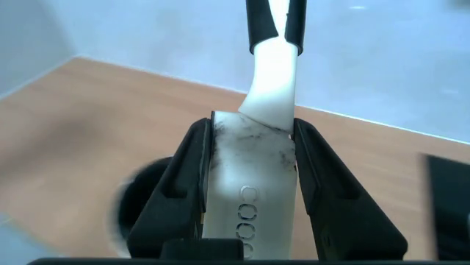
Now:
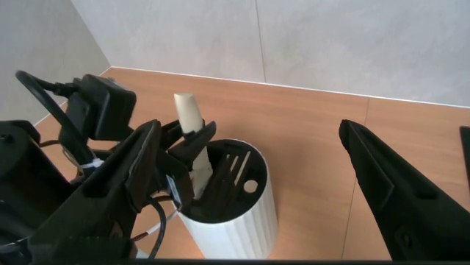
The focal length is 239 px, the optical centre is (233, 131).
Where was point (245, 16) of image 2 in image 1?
[232, 20]
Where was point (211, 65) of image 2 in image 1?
[191, 65]
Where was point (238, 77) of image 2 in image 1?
[219, 82]
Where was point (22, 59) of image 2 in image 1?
out of view
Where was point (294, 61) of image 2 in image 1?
hidden
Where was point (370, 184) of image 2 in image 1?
on the gripper
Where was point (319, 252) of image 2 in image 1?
out of view
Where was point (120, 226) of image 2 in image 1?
on the gripper
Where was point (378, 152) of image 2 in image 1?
on the gripper
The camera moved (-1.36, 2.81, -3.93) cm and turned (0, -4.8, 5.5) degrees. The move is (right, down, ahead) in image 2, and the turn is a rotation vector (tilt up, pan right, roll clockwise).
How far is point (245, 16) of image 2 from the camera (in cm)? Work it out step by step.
Match in image 1: (232, 20)
Lens distortion: small
With the camera's turn undone = (232, 20) rotated by (0, 4.8, -5.5) degrees = (241, 20)
Shift in x = 241 - 245 = -4 px, too small to triangulate
Depth ≈ 67.6 cm
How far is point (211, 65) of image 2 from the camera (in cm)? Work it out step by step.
Match in image 1: (191, 65)
Lens distortion: small
With the camera's turn undone = (191, 65) rotated by (0, 4.8, -5.5) degrees = (205, 69)
Shift in x = 205 - 211 = -6 px, too small to triangulate
Depth ≈ 87.2 cm
